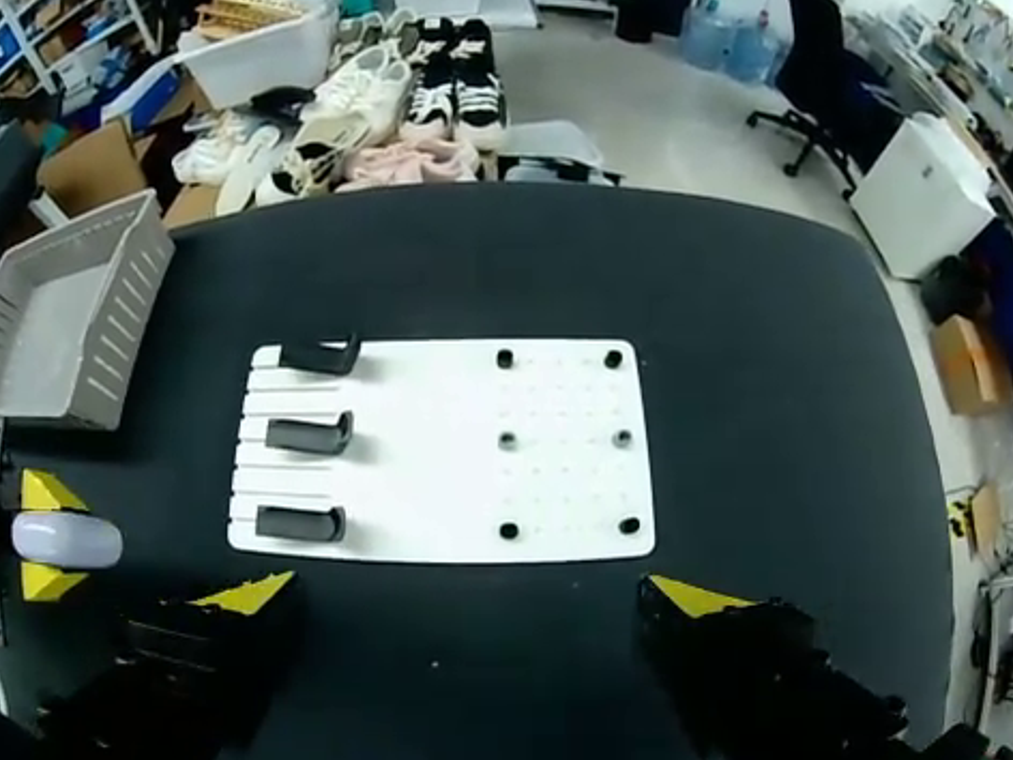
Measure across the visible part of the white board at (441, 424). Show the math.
Real size ≈ 15.6 cm
Edge pixels: (441, 342), (441, 561)
Size in pixels = 561 − 342 = 219 px
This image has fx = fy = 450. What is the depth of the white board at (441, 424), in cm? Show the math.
Depth = focal length × real size ÷ size in pixels = 450 × 15.6 ÷ 219 = 32.1 cm
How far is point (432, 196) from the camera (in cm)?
40.0
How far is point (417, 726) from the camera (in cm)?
25.0
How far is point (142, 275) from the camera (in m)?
0.347
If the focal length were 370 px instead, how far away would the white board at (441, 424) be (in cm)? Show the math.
Depth = focal length × real size ÷ size in pixels = 370 × 15.6 ÷ 219 = 26.4 cm
